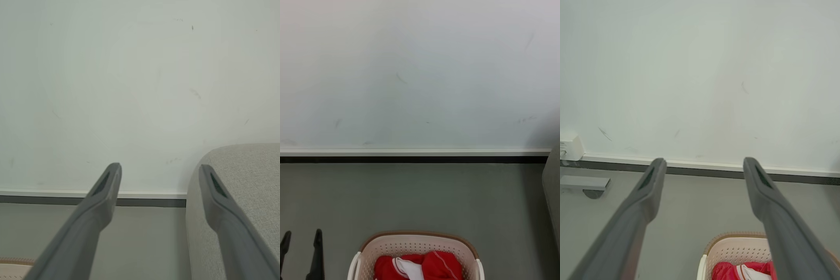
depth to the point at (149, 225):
674 mm.
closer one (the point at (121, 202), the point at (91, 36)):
The point at (91, 36).
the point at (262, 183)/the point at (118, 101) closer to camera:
The point at (262, 183).
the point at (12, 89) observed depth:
630 mm.
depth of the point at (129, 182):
723 mm.
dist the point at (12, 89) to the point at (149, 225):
610 mm.
